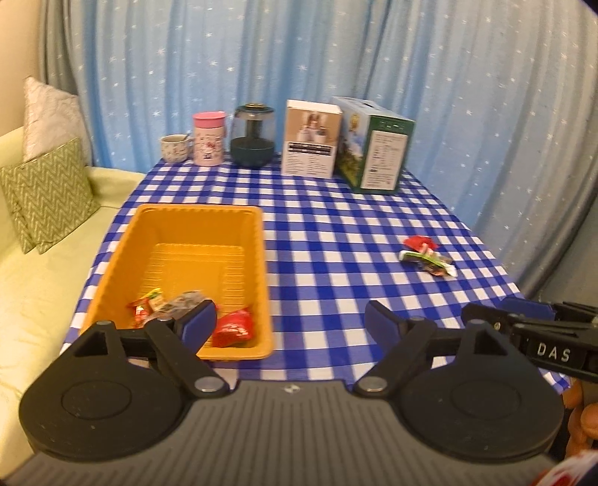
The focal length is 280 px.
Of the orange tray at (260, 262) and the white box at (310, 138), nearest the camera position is the orange tray.
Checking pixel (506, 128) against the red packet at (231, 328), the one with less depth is the red packet at (231, 328).
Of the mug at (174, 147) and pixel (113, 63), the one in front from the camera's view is the mug at (174, 147).
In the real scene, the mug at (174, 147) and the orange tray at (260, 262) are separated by 51 cm, point to point.
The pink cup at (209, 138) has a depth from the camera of 68 cm.
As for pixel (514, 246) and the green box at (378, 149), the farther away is pixel (514, 246).
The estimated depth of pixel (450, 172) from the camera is 93 cm.
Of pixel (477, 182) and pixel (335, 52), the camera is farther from pixel (477, 182).
